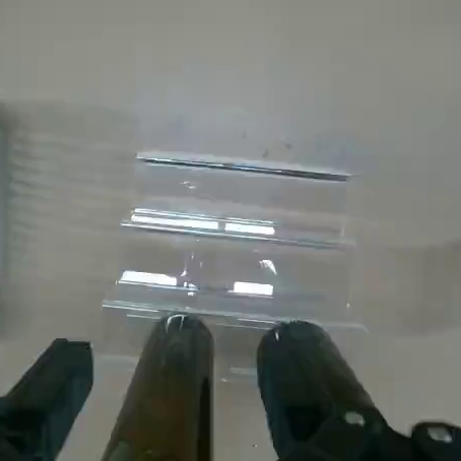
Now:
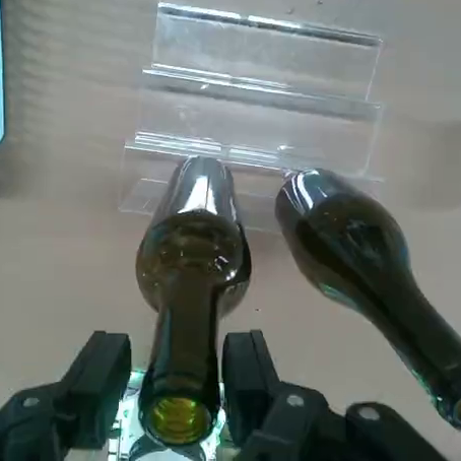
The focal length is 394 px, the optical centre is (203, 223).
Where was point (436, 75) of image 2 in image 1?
[409, 205]
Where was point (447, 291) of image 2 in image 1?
[455, 418]
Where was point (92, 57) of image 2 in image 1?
[77, 203]
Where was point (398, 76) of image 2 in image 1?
[373, 207]
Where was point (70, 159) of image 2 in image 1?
[56, 299]
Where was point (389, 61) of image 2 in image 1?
[362, 194]
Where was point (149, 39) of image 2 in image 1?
[131, 185]
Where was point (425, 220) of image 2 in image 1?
[420, 344]
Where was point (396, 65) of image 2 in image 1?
[369, 197]
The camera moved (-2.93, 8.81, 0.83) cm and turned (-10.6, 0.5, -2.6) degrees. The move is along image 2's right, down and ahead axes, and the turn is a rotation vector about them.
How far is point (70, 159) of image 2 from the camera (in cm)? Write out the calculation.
In image 1: (56, 299)
Lens distortion: small
Corrected for the turn = (56, 299) rotated by (10.6, -0.5, 2.6) degrees = (53, 219)
Shift in y = 219 − 159 = 60 px
Pixels from centre = 219 − 223 = -4 px
Depth = (focal length × move down − pixels from centre × move ahead) / shift = (394 × 8.81 − (-4) × 0.83) / 60 = (3471.14 − (-3.32)) / 60 = 3474.46 / 60 = 57.9 cm
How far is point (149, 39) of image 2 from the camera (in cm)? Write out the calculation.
In image 1: (131, 185)
Lens distortion: small
Corrected for the turn = (131, 185) rotated by (10.6, -0.5, 2.6) degrees = (128, 106)
Shift in y = 106 − 39 = 67 px
Pixels from centre = 106 − 223 = -117 px
Depth = (focal length × move down − pixels from centre × move ahead) / shift = (394 × 8.81 − (-117) × 0.83) / 67 = (3471.14 − (-97.11)) / 67 = 3568.25 / 67 = 53.3 cm
